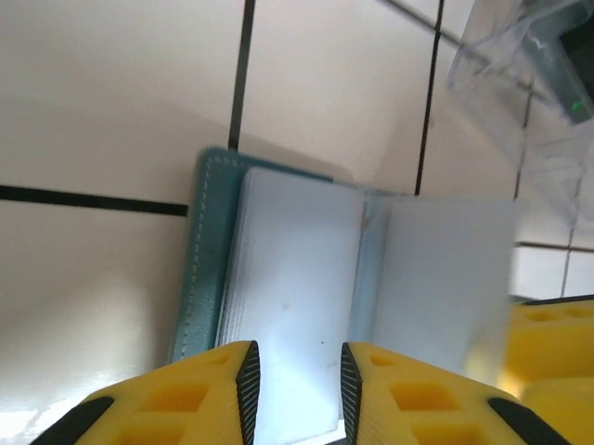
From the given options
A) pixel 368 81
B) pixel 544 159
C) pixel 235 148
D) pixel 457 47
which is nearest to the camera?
pixel 235 148

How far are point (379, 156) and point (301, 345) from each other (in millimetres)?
91

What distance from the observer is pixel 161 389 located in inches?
2.72

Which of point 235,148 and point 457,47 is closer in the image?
point 235,148

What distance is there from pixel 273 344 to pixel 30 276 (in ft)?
0.227

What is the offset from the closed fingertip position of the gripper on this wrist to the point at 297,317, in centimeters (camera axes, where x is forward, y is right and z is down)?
(2.2, -0.1, -0.5)

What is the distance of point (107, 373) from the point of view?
109 mm

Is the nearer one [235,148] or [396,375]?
[396,375]

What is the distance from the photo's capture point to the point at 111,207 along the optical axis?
0.347ft

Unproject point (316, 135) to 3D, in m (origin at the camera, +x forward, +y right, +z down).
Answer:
(0.144, 0.008, -0.035)

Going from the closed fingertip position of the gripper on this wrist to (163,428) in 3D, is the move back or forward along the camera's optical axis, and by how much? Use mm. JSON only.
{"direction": "back", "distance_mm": 36}

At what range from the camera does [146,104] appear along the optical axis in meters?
0.108

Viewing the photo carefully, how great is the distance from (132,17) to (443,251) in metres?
0.122

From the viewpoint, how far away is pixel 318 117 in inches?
5.65

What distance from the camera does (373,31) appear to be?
15.5 cm

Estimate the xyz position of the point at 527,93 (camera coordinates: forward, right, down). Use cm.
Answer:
(22.8, 14.6, -8.3)

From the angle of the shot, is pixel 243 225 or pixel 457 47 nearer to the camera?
pixel 243 225

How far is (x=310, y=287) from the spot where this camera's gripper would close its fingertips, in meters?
0.028

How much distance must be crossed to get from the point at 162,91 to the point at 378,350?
0.311ft

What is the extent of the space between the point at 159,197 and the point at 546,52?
0.193 m

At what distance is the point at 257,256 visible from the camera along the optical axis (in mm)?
106

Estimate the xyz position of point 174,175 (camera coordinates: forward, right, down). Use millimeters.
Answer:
(115, -38, -15)

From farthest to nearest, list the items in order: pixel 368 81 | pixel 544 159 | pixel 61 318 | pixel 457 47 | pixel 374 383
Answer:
pixel 544 159, pixel 457 47, pixel 368 81, pixel 61 318, pixel 374 383

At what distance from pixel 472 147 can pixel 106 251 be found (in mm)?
190

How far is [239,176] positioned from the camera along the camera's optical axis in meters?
0.106

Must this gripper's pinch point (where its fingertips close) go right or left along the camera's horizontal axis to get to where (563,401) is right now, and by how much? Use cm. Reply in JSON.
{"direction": "right", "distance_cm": 5.6}

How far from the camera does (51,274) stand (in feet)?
0.325
